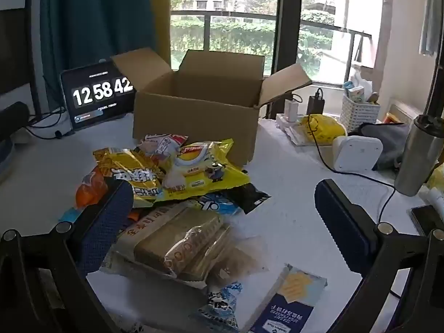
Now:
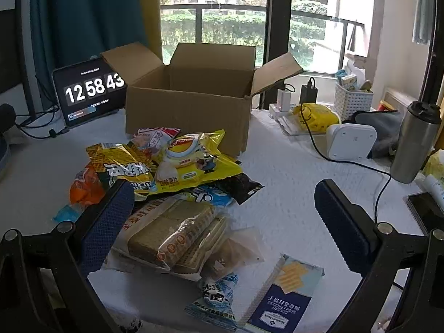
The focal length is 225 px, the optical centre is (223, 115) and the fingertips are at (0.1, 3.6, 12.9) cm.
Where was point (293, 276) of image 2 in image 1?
[297, 286]
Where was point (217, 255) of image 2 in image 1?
[222, 263]
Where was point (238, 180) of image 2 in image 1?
[245, 190]
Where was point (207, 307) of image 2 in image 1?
[211, 314]
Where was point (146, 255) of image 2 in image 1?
[153, 261]
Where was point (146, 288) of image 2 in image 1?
[150, 293]
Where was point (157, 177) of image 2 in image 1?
[165, 185]
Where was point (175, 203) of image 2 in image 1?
[182, 211]
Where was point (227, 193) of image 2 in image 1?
[234, 202]
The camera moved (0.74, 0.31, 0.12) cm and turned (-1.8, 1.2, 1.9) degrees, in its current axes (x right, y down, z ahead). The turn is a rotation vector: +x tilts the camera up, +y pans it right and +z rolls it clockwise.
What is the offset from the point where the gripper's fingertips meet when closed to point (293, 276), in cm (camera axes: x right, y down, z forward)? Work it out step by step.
Match in image 1: (297, 286)
Lens distortion: too large to triangulate
Estimated depth: about 20.6 cm
Right of the camera: about 8.4 cm
Down from the camera: about 19.1 cm
From the fingertips = (right, down, depth) - fingertips = (8.4, 19.1, 20.6) - (0.1, 3.6, 12.9) = (8.3, 15.5, 7.7) cm
Between the fingers? no
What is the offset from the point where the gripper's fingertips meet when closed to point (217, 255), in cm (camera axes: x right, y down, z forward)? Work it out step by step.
Match in image 1: (222, 263)
Lens distortion: too large to triangulate
Estimated depth: about 22.1 cm
Right of the camera: about -0.7 cm
Down from the camera: about 15.9 cm
From the fingertips = (right, down, depth) - fingertips = (-0.7, 15.9, 22.1) - (0.1, 3.6, 12.9) = (-0.8, 12.3, 9.2) cm
Between the fingers? no
